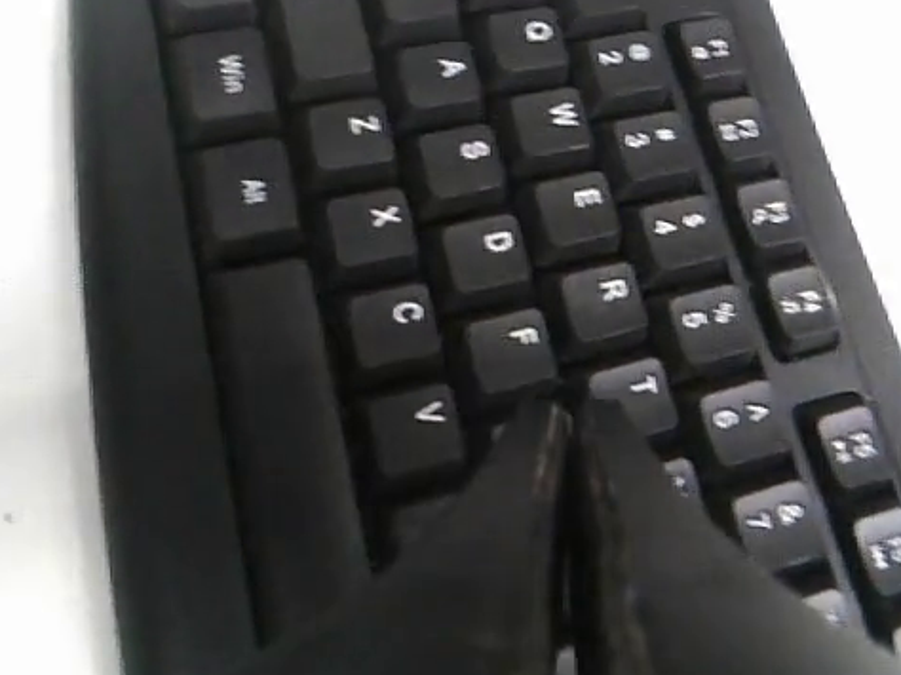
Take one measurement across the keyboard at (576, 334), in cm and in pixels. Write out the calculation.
Actual span ≈ 14.6 cm
Endpoints: (94, 389), (879, 300)
Span in the image = √((879 − 94)² + (389 − 300)²) = 790 px
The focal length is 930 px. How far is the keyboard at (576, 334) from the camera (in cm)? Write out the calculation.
Distance = focal length × actual span ÷ span in the image = 930 × 14.6 ÷ 790 = 17.2 cm
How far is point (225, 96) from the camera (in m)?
0.17
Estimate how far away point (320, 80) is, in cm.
17.8
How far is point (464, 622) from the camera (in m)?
0.07
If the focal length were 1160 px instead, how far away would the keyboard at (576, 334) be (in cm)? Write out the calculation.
Distance = focal length × actual span ÷ span in the image = 1160 × 14.6 ÷ 790 = 21.4 cm
